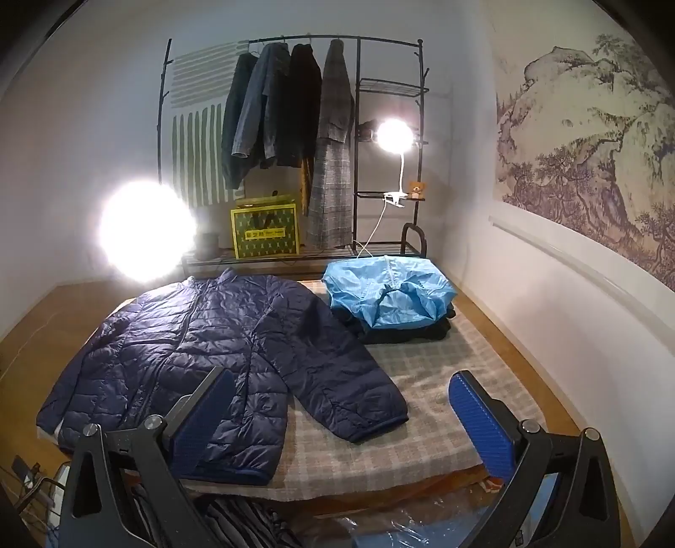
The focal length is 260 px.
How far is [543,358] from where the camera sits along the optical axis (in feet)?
2.795

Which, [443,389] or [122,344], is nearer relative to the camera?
[443,389]

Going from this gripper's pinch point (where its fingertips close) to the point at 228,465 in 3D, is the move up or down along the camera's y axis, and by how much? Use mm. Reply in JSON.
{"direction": "down", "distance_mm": 208}

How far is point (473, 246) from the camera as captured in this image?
1.382 metres

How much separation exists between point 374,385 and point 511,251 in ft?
3.411

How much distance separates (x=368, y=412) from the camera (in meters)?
0.393

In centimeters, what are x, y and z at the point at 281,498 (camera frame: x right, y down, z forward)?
(-8.4, 29.2, 28.4)

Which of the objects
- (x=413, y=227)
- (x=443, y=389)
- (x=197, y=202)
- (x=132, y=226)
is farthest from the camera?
(x=413, y=227)

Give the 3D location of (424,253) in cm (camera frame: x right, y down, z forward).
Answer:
(44.8, -21.7, 132.2)

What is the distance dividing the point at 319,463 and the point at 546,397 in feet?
3.219

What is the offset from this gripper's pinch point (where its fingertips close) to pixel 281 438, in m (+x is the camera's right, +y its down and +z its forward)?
(-0.087, 0.176, 0.210)

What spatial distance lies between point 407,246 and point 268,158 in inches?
37.41

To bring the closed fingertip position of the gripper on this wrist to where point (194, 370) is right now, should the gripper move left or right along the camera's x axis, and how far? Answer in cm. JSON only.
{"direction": "left", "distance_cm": 29.5}

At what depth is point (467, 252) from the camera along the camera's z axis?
1.449m

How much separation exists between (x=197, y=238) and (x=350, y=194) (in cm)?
84.3

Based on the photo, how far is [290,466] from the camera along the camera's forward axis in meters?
0.317

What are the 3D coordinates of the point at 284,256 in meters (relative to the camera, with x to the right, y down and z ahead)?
(-0.281, -0.194, 1.300)

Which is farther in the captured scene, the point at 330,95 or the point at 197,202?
the point at 197,202

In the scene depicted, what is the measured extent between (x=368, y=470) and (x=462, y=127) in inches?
68.45

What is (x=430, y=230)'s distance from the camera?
5.745 feet

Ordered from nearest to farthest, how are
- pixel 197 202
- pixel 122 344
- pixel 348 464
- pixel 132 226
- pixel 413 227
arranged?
pixel 348 464, pixel 122 344, pixel 132 226, pixel 197 202, pixel 413 227

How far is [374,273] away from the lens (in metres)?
0.720

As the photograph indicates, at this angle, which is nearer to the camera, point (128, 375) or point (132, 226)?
point (128, 375)

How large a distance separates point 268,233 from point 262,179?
13.48 inches

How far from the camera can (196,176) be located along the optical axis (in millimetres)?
1089

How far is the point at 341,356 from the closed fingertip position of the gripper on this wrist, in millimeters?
409

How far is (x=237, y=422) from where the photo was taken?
367 mm
